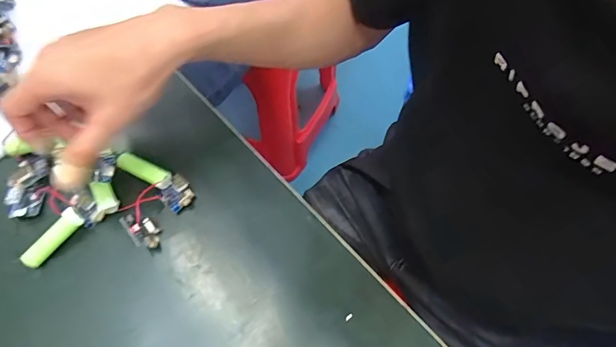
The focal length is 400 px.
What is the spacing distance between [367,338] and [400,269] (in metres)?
0.215

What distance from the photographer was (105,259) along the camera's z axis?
1.047 feet

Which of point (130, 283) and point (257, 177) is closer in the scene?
point (130, 283)

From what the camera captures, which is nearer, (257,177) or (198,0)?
(257,177)

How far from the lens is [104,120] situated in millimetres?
267

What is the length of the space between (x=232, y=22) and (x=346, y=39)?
13.2 cm

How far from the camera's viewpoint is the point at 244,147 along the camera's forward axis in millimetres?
372

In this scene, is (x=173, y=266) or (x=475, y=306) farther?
(x=475, y=306)

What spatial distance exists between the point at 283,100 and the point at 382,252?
0.570 metres

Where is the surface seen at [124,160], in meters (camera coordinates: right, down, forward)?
(-0.158, -0.011, 0.342)

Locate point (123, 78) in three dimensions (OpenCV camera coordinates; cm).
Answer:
(-12.2, -6.3, 26.3)

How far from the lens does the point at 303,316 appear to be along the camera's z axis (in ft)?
0.997

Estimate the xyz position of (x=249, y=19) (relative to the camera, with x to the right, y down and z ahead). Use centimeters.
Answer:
(-4.9, -12.9, 33.3)

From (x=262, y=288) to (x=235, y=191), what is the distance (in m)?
0.087

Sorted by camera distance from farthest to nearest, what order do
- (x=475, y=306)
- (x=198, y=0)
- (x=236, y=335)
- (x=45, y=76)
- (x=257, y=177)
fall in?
(x=198, y=0) → (x=475, y=306) → (x=257, y=177) → (x=236, y=335) → (x=45, y=76)

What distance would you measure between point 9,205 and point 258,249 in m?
0.206

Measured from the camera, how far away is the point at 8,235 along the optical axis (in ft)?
1.034

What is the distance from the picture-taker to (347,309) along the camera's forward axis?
0.306m

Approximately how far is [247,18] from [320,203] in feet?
0.958

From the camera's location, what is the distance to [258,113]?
99.7 centimetres

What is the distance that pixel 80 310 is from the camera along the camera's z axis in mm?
303

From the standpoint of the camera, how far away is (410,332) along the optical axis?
29.6 cm

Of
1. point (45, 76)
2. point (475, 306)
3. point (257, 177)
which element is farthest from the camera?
point (475, 306)
